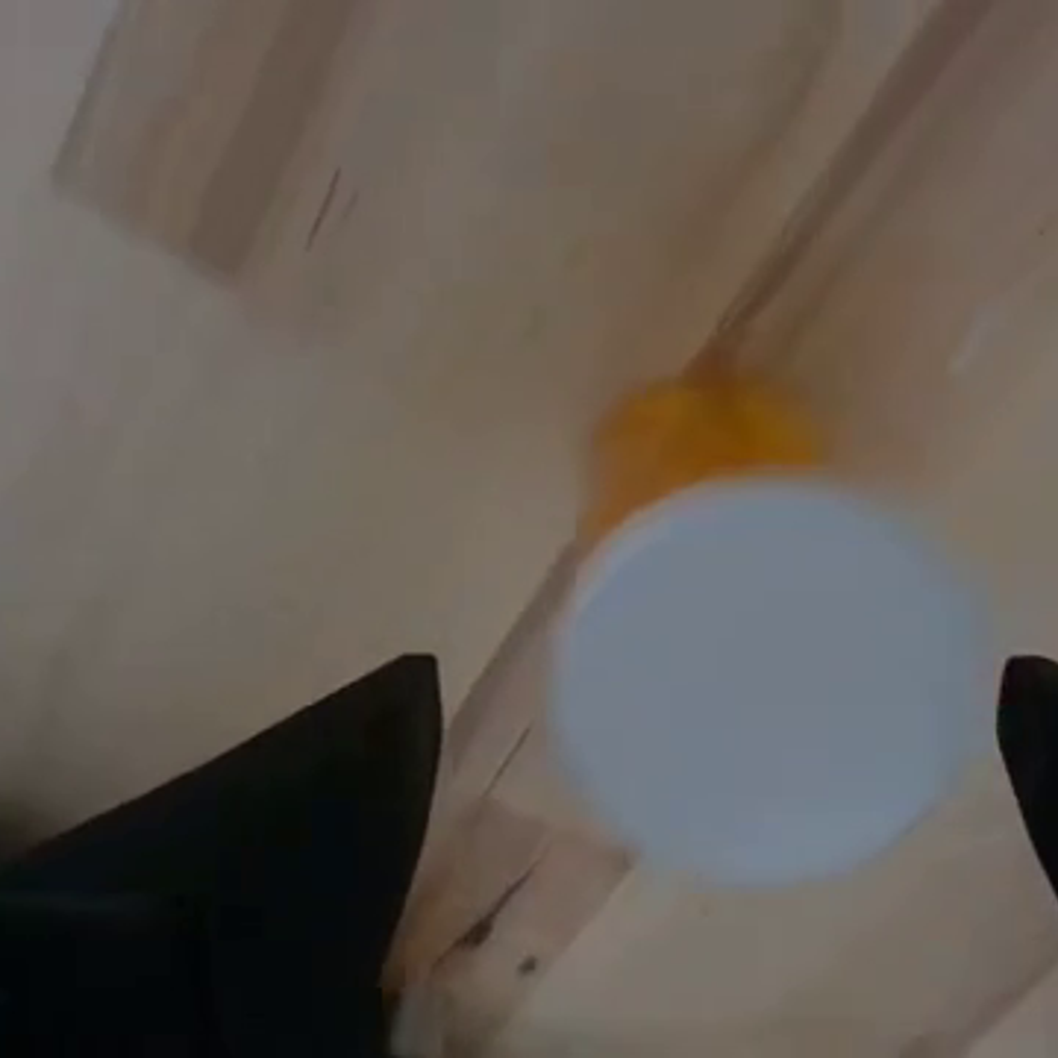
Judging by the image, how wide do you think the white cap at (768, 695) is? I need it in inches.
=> About 1.7 in
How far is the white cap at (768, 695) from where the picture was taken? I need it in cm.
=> About 9.5 cm
